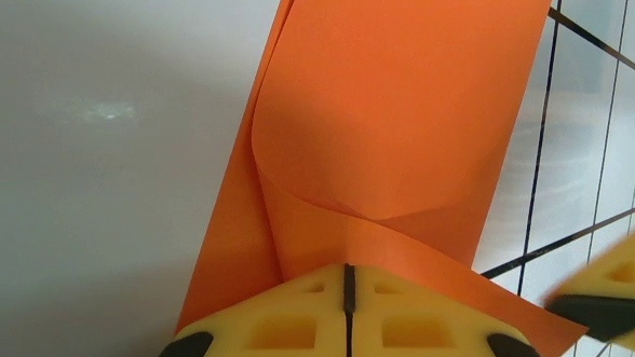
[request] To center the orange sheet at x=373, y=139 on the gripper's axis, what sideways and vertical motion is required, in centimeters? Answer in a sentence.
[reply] To center the orange sheet at x=373, y=139 on the tool axis, the gripper moves 0.5 cm right and 2.6 cm up.
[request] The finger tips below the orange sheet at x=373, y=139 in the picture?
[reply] Yes.
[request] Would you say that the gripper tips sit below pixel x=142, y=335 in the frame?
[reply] No.
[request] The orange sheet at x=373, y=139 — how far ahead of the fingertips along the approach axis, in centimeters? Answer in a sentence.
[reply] Counting only the direction the gripper points, the orange sheet at x=373, y=139 is ahead of the jaw tips by 1.9 cm.
